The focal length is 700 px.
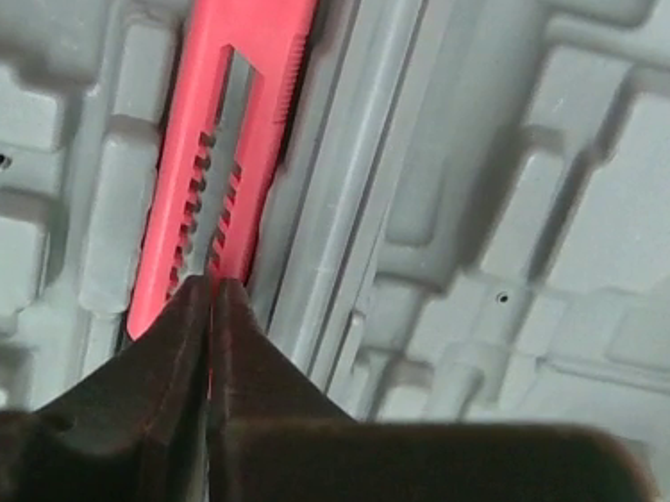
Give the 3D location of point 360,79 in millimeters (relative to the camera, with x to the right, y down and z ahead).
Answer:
(4, -29, 116)

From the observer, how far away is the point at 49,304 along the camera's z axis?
0.470 feet

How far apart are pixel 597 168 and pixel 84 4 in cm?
9.9

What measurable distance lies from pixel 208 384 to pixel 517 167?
0.073 m

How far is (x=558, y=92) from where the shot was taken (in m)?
0.130

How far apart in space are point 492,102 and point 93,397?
0.291 feet

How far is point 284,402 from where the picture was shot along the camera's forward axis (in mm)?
84

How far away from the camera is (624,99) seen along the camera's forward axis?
131 mm

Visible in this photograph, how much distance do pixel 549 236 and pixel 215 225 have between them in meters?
0.065

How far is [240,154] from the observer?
12.6cm

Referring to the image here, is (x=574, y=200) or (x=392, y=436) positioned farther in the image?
(x=574, y=200)

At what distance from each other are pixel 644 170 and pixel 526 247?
25 mm

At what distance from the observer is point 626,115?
132 mm

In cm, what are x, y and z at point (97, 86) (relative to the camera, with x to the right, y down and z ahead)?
(-4.4, -3.1, 12.4)

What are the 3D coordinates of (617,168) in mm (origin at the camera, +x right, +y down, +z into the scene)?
(52, -15, 135)

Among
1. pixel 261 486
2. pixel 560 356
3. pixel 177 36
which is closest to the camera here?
pixel 261 486

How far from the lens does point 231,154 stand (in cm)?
12.9

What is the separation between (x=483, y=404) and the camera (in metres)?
0.169

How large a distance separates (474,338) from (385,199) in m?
0.047

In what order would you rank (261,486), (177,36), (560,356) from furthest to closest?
(560,356) > (177,36) > (261,486)

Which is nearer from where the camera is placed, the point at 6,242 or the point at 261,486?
the point at 261,486

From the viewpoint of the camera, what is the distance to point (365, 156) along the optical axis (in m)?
0.123

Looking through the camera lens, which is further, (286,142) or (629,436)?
(629,436)
